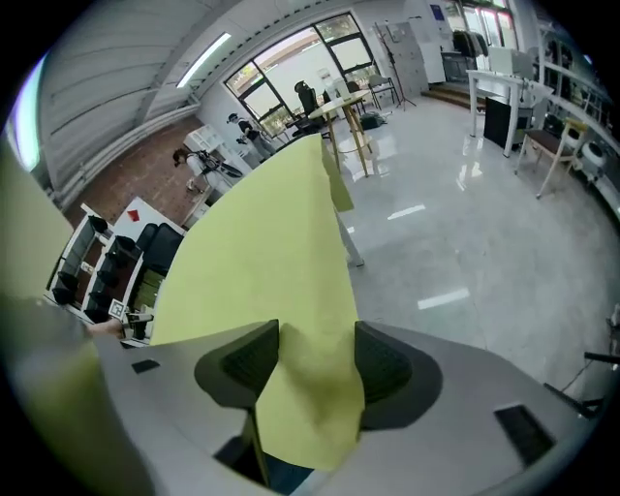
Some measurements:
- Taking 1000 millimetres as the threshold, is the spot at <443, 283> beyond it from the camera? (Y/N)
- N
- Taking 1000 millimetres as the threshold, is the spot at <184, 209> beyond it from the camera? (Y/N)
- Y
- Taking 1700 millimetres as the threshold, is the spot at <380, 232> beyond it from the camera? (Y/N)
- N
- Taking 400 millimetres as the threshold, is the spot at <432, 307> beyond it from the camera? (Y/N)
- Y
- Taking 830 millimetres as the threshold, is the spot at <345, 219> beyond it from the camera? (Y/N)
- Y
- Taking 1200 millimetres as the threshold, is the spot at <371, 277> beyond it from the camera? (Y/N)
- N
